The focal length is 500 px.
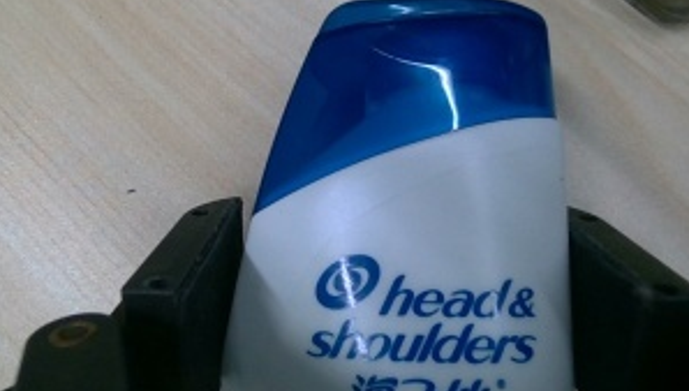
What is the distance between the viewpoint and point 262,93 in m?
0.115

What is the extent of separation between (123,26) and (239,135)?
39 millimetres

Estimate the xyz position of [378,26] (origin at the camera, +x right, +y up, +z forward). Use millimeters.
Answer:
(5, 24, 71)

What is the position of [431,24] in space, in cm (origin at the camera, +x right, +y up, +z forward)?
(1.2, 2.4, 7.0)

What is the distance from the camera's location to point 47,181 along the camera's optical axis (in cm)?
11.1

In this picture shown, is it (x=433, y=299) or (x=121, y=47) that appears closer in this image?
(x=433, y=299)

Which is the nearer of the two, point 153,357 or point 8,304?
point 153,357

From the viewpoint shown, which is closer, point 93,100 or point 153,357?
point 153,357

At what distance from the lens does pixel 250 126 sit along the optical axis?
11.3 centimetres

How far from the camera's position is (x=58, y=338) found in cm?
6.2

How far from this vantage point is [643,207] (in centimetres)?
11.1

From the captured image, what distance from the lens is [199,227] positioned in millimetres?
81

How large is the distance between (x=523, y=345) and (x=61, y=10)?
0.122m

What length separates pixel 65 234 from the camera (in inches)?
4.30

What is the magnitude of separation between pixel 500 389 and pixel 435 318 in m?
0.012

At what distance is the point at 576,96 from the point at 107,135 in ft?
0.351

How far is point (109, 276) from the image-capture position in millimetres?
108

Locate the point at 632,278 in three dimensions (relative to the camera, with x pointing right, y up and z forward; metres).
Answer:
(0.039, -0.011, 0.068)

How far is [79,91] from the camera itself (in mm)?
114

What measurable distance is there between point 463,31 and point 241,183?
0.060 m
